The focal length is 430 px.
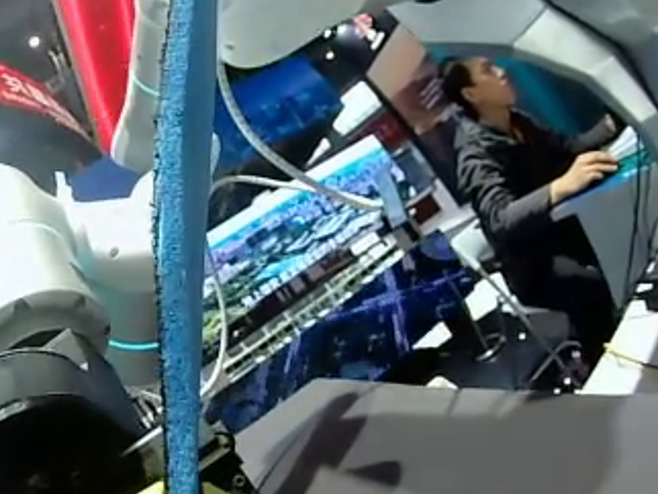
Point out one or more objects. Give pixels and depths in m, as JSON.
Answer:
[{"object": "blue-edged insole", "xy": [182, 209], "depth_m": 0.074}]

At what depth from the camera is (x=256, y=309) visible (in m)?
2.428

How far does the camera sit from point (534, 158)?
1.289 m

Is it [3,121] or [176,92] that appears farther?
[3,121]

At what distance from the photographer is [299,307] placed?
2499 millimetres

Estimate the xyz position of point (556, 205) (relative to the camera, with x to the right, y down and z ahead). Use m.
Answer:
(0.597, -0.132, 1.009)

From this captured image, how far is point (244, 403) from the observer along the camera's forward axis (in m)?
2.248

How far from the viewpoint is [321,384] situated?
2.732 feet

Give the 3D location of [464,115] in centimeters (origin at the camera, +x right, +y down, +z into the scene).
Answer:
(49.2, -46.4, 141.9)

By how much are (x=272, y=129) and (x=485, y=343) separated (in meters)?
1.789

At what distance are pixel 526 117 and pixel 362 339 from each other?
162.3 centimetres

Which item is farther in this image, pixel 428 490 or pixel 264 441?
pixel 264 441

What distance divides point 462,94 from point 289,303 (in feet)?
5.163

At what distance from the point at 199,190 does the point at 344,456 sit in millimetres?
468

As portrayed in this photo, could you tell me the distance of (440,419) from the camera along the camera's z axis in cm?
42.3

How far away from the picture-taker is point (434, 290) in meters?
2.688

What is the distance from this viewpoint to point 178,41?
76mm

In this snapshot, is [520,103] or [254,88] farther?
[254,88]
